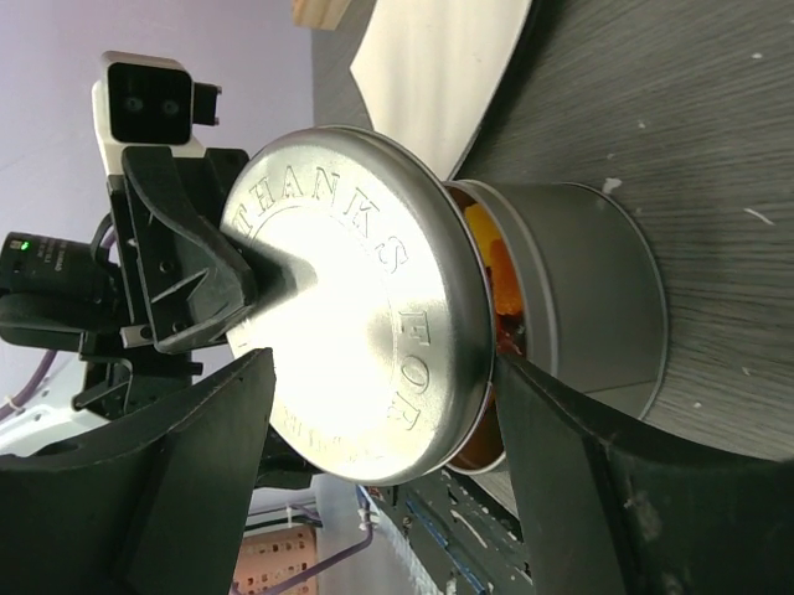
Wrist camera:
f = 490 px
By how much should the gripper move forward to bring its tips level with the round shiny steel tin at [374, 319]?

0.5 in

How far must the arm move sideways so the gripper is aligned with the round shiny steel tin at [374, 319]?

left by 0.1 in

